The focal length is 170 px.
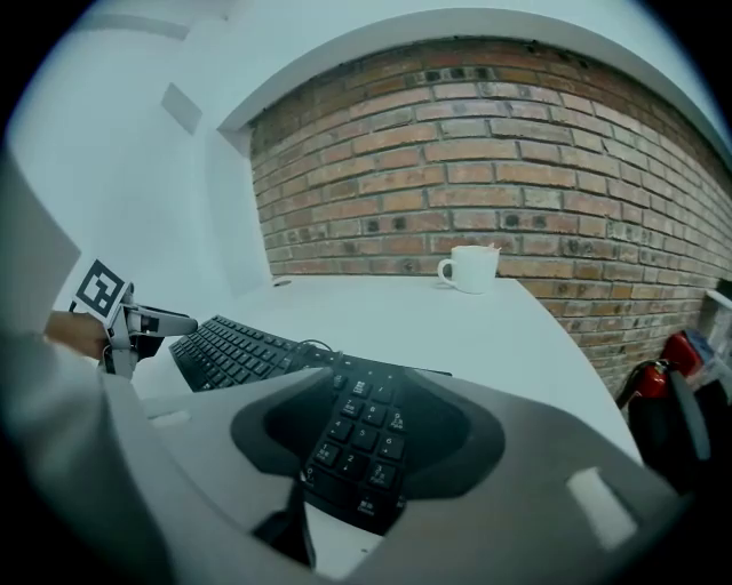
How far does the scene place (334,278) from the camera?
55.1 centimetres

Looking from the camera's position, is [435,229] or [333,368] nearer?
[333,368]

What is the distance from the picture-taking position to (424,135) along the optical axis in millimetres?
334

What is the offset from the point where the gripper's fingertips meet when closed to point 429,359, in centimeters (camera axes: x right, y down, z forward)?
(8.3, 3.3, 8.3)

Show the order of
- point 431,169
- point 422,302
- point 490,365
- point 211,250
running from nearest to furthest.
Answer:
point 490,365
point 422,302
point 431,169
point 211,250

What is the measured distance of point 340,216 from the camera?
19.66 inches

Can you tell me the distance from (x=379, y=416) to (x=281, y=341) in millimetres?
156

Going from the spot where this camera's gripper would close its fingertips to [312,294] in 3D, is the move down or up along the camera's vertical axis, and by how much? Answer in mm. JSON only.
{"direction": "up", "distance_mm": 33}

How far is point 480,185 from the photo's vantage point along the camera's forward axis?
331mm

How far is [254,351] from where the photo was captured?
191mm

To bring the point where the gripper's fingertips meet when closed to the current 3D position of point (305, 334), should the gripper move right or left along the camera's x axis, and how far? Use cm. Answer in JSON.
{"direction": "left", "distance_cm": 9.1}

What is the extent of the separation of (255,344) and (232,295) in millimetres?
522

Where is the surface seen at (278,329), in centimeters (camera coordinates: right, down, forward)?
(-15.8, 7.9, 29.3)

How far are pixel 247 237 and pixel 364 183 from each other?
20.10 inches

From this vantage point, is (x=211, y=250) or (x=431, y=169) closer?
(x=431, y=169)

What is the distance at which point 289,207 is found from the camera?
0.557 metres

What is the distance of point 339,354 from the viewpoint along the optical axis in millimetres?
179

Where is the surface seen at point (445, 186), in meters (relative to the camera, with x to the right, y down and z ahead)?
(0.196, -0.243, 0.365)

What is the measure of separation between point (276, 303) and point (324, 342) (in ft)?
0.774

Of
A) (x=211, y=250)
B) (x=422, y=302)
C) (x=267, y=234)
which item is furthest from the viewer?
(x=267, y=234)

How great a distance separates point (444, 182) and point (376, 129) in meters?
0.232

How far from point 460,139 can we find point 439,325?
0.429 metres

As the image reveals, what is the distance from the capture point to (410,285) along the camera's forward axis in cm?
41.9

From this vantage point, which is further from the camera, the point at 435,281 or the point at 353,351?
the point at 435,281

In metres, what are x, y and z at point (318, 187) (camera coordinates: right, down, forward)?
(-0.145, -0.310, 0.492)

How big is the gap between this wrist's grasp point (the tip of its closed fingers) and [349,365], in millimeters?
64

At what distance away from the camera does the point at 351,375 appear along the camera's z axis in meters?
0.151
